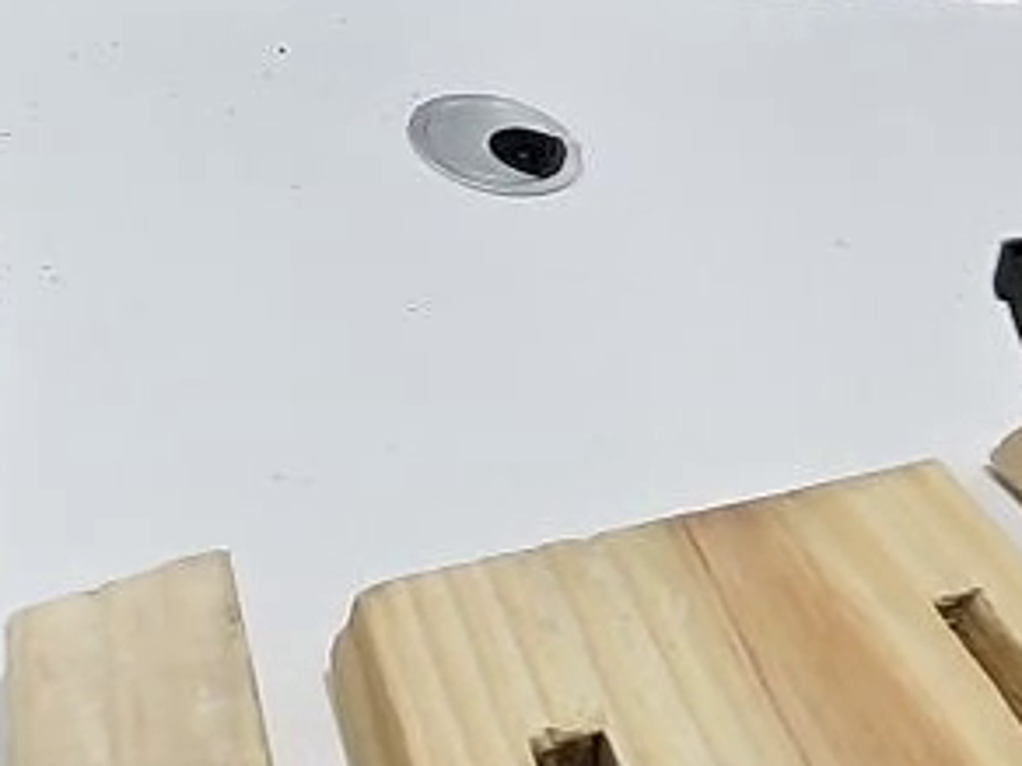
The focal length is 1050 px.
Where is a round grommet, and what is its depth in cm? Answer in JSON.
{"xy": [488, 141], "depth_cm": 36.2}
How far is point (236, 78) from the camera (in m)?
0.36
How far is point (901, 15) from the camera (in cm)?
57.3
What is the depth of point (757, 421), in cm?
28.1
